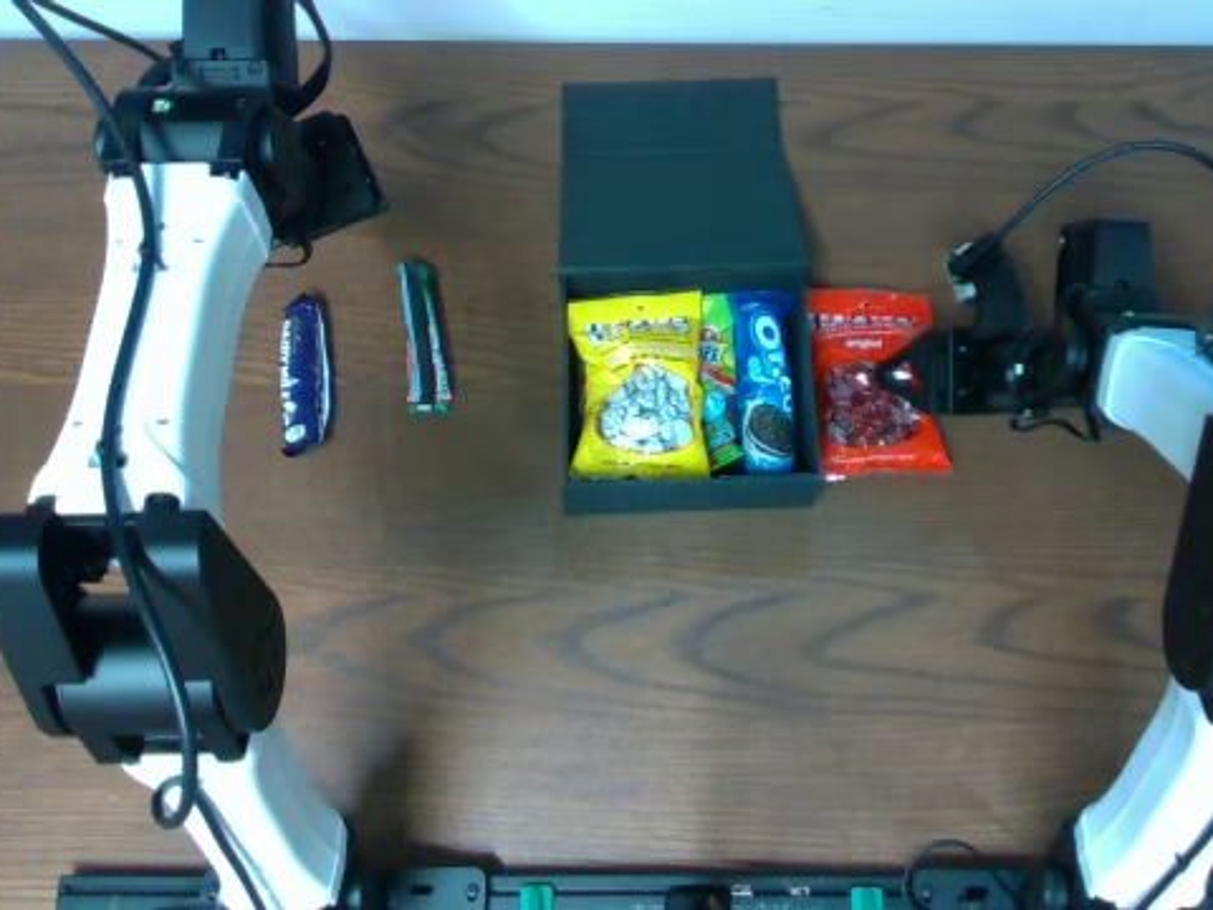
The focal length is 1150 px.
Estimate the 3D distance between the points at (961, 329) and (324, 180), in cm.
45.4
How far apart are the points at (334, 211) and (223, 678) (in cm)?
36.0
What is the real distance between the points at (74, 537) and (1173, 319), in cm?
62.2
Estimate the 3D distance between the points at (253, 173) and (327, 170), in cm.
18.8
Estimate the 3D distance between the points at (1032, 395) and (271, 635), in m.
0.550
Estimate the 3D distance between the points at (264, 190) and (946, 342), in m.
0.494
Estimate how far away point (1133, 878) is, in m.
0.643
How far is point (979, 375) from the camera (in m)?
0.853
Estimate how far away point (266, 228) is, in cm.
56.4
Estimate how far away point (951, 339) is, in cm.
84.4
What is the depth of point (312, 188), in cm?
68.0
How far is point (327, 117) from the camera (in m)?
0.727
